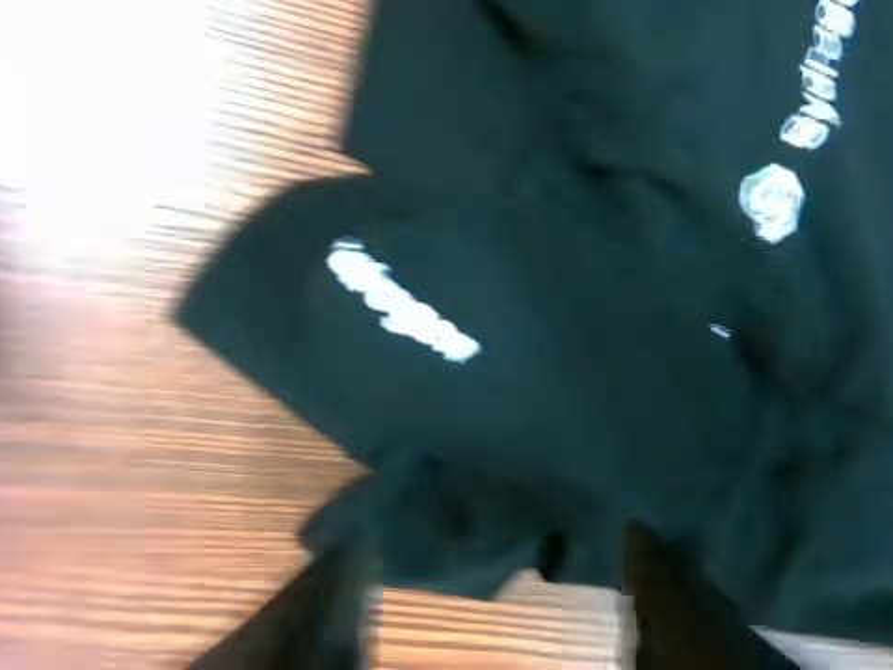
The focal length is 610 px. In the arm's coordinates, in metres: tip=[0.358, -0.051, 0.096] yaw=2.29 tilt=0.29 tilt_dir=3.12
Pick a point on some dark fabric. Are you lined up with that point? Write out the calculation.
Dark fabric: at (847, 447)
Where the gripper would land: (439, 370)
Offset right in the image ~ 0.162 m
Offset up in the image ~ -0.044 m
Image right, in the arm's axes = (cos(yaw), sin(yaw)) = (cos(2.29), sin(2.29)) = (-0.659, 0.752)
Image up, in the arm's axes = (-sin(yaw), cos(yaw)) = (-0.752, -0.659)
Move = offset right * image right + offset up * image up = 0.162 * (-0.659, 0.752) + (-0.044) * (-0.752, -0.659) = (-0.074, 0.151) m
Goal = tip + move = (0.358, -0.051) + (-0.074, 0.151) = (0.284, 0.100) m
Distance to move = sqrt((-0.074)**2 + 0.151**2) = 0.168 m
Lined up (within 0.02 m)? 0.168 >= 0.02, so no
